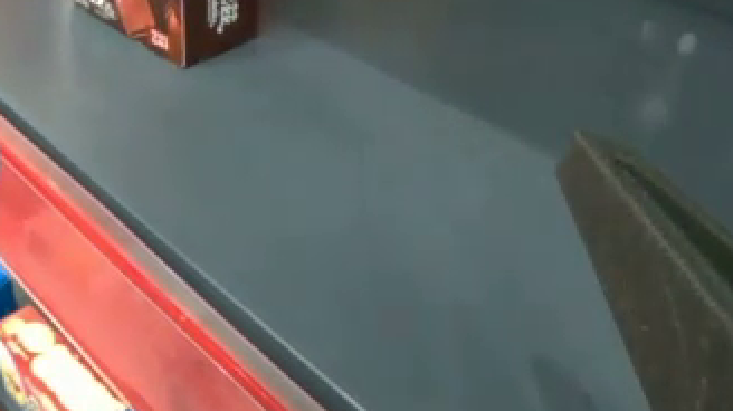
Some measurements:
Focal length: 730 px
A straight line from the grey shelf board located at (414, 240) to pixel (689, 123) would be 13.8 cm long.
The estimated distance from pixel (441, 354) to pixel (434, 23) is 19.1 cm.
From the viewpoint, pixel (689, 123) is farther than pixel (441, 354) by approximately 9.7 cm.
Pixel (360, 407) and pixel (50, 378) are 39.9 cm apart.
